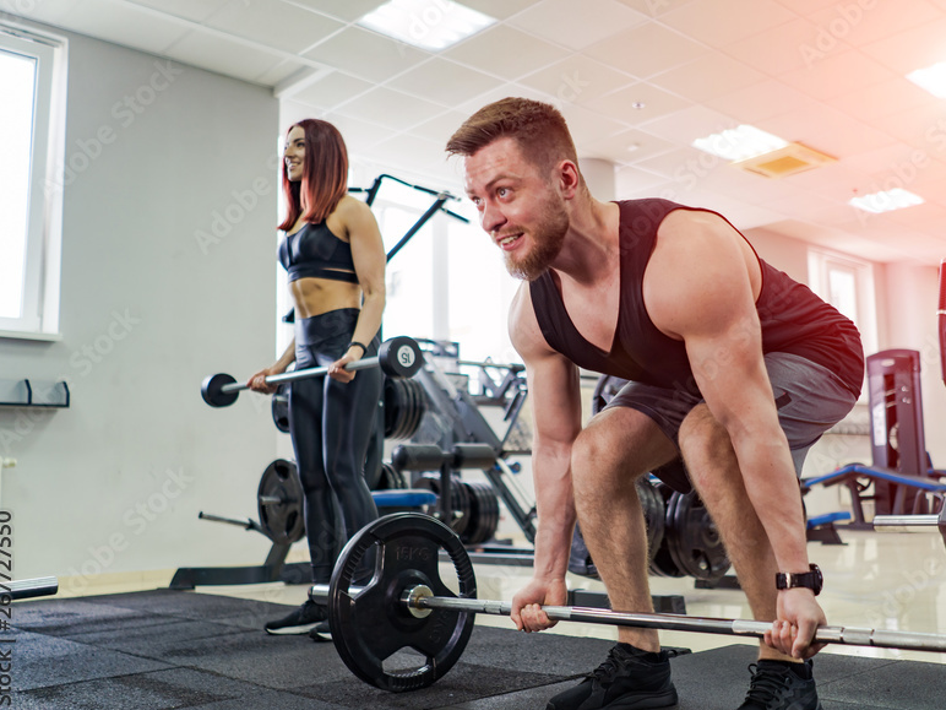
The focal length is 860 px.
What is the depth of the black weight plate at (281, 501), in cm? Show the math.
Edge pixels: (279, 458), (286, 543)
Real size ≈ 32.3 cm
Size in pixels = √((286 - 279)² + (543 - 458)²) = 85 px
Depth = focal length × real size / size in pixels = 860 × 32.3 / 85 = 326.8 cm
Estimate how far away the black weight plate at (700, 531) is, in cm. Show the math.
Edge pixels: (674, 492), (708, 579)
Real size ≈ 27.5 cm
Size in pixels = √((708 - 674)² + (579 - 492)²) = 93 px
Depth = focal length × real size / size in pixels = 860 × 27.5 / 93 = 254.3 cm
